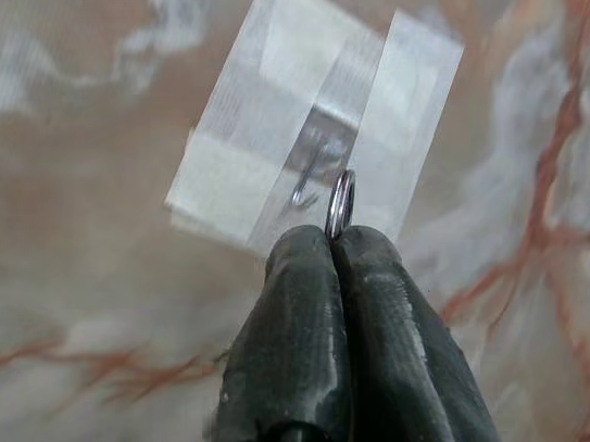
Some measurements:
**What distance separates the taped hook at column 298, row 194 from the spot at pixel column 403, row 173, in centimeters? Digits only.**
4.5

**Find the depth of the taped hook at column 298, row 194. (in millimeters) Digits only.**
158

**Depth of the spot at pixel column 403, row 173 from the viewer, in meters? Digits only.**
0.173

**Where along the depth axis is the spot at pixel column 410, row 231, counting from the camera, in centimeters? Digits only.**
18.4

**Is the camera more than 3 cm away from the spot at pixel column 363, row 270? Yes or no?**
yes

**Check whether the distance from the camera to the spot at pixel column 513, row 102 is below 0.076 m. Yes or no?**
no

